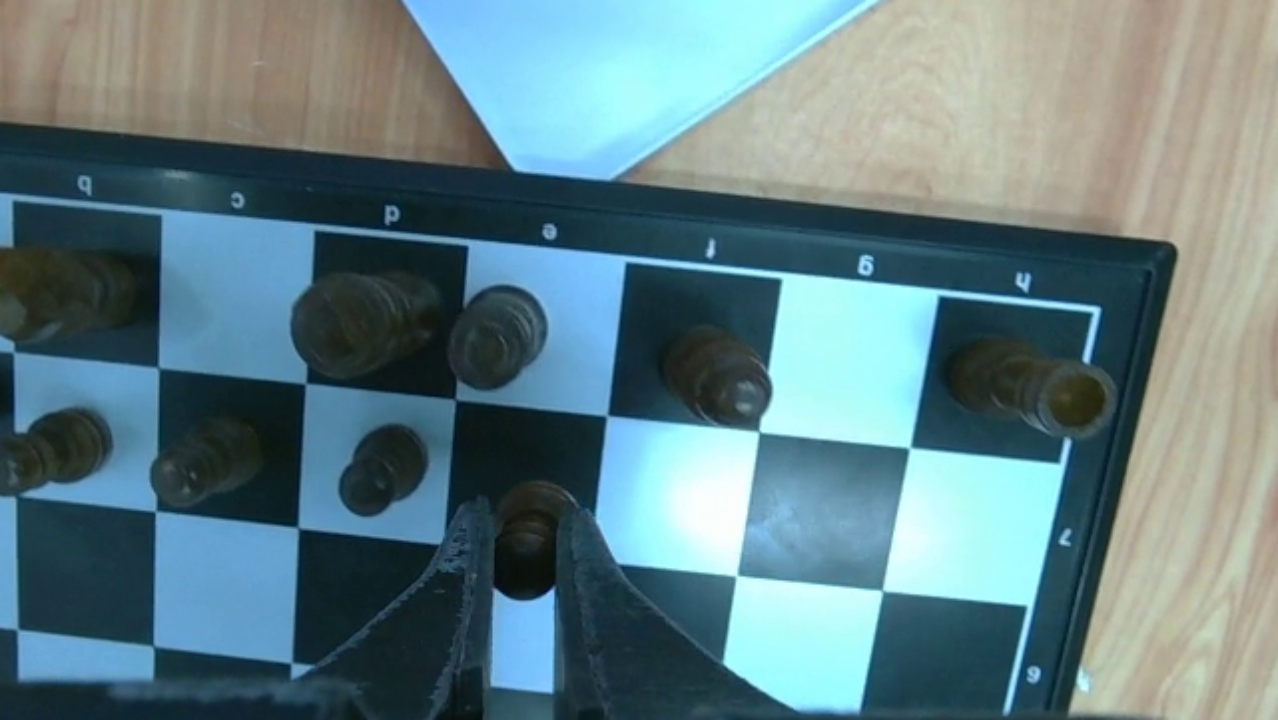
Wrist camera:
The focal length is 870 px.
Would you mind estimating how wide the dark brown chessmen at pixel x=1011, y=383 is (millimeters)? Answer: It measures about 12 millimeters.
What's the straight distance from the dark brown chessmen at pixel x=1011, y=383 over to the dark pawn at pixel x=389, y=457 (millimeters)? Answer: About 117 millimeters.
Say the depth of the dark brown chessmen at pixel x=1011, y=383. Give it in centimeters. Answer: About 15.8 centimeters from the camera.
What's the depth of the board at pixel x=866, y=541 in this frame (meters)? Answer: The depth is 0.182 meters.
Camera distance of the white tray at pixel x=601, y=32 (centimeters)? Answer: About 17.7 centimeters.
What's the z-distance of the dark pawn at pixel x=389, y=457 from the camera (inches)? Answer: It's 6.6 inches away.
